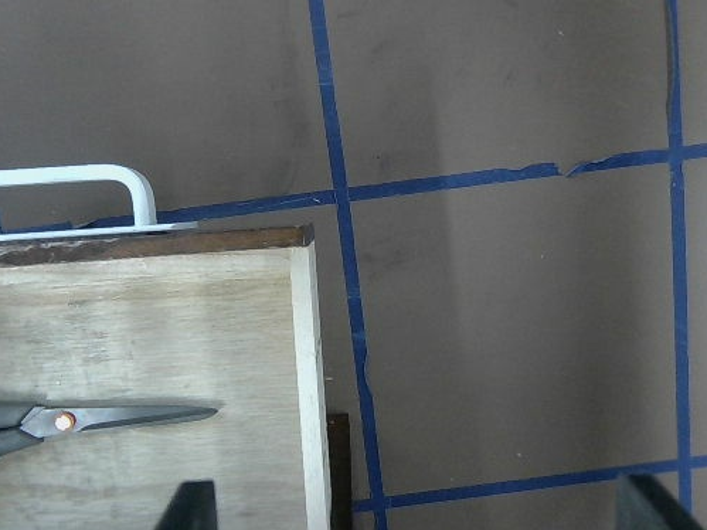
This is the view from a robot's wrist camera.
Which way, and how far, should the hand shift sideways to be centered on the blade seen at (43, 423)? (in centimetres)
left by 18.3 cm

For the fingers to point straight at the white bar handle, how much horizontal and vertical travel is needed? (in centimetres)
left by 14.6 cm, up by 8.1 cm

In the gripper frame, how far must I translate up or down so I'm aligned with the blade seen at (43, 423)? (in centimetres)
down by 5.1 cm

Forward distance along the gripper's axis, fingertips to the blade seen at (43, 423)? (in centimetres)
18.6 cm

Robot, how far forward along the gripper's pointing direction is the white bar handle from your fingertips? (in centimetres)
15.9 cm

